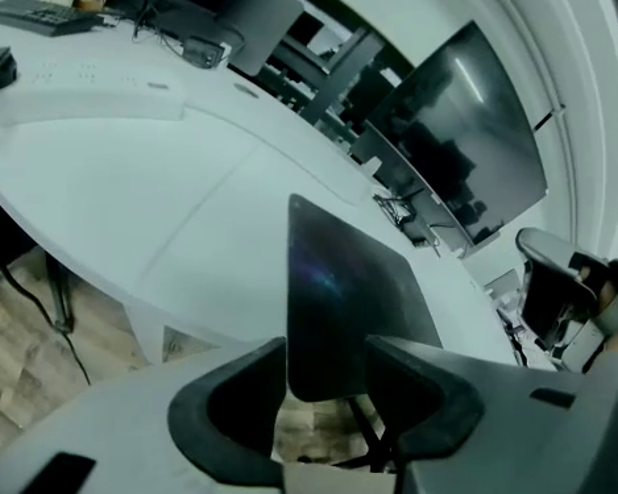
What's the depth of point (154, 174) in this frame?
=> About 12.8 centimeters.
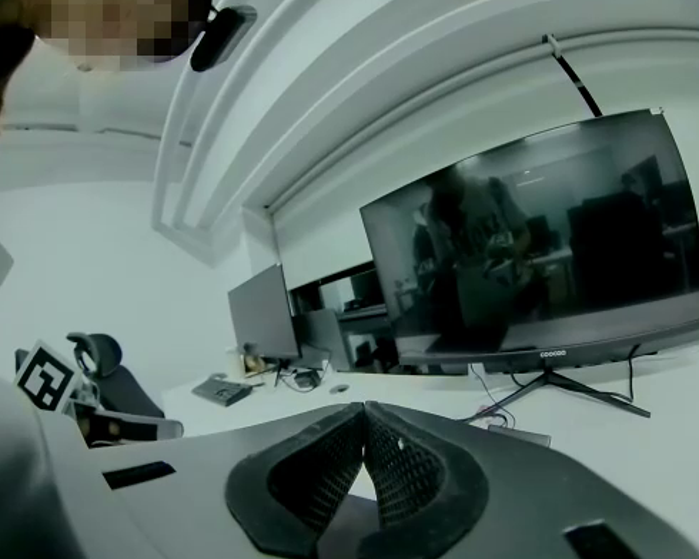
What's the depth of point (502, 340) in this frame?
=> About 30.5 centimeters.
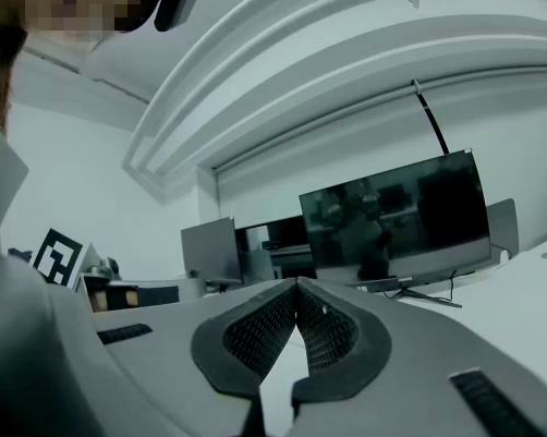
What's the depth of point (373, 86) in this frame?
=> About 64.0 centimeters.
